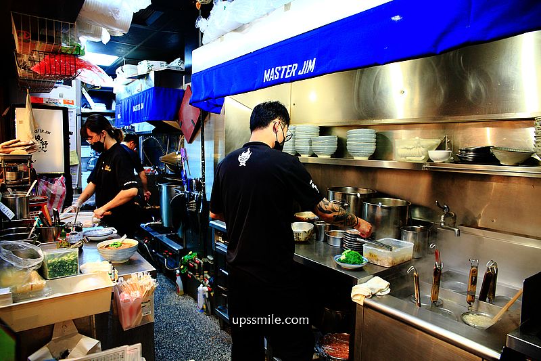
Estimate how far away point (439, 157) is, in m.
2.340
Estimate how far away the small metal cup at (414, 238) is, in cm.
243.9
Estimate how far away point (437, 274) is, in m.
1.972
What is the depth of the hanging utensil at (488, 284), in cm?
194.4
